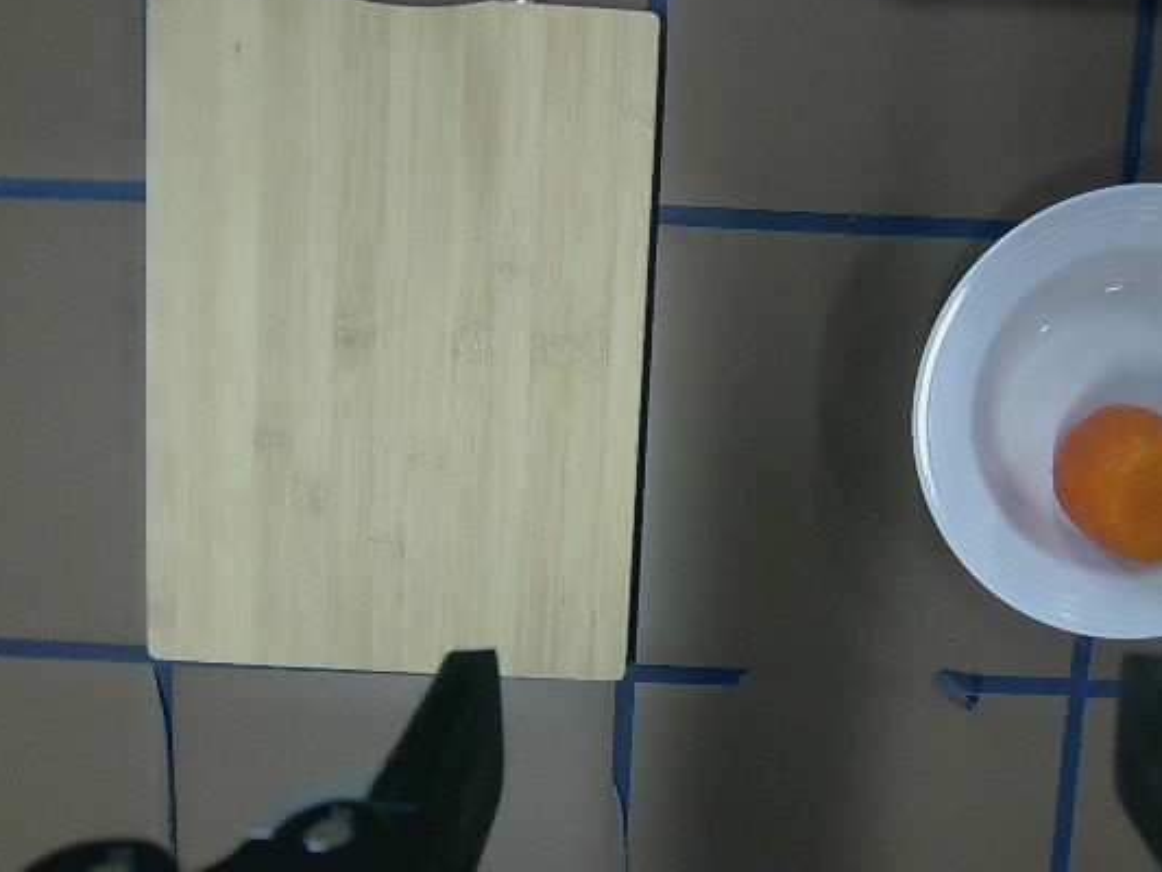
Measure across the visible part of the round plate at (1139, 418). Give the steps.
True size ≈ 22.3 cm
Opposite edges: (1139, 184), (1139, 637)
Apparent size = 637 - 184 = 453 px
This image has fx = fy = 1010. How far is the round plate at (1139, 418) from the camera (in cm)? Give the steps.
Distance from the camera = focal length * true size / apparent size = 1010 * 22.3 / 453 = 49.7 cm
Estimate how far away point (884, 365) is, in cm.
51.5
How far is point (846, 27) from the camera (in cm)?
49.1
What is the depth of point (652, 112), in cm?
48.9
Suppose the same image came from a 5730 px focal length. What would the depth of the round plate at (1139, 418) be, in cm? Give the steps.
Distance from the camera = focal length * true size / apparent size = 5730 * 22.3 / 453 = 282.1 cm
